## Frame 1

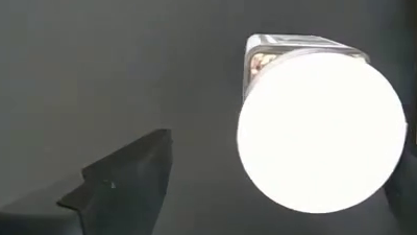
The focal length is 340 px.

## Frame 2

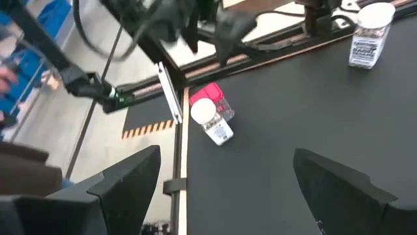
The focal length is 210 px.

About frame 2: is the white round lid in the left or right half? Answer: Right
